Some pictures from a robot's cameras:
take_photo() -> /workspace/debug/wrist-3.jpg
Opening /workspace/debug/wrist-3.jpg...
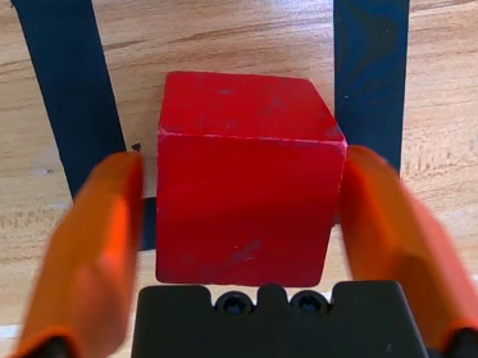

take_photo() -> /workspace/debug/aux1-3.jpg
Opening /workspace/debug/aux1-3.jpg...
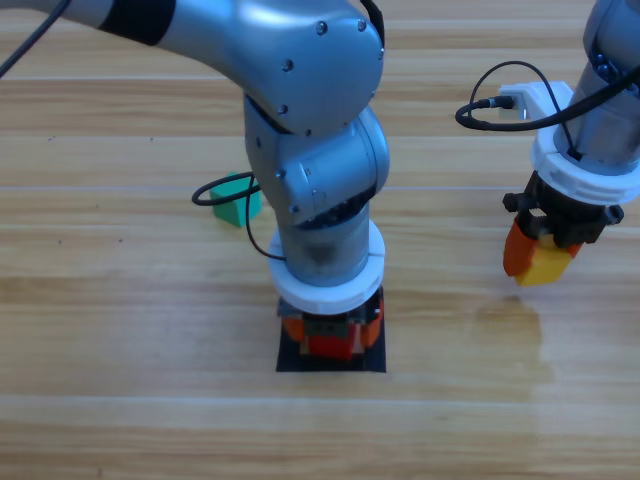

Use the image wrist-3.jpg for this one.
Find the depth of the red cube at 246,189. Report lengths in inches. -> I'd say 4.3 in.
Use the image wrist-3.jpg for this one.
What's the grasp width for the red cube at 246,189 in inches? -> I'd say 1.6 in.
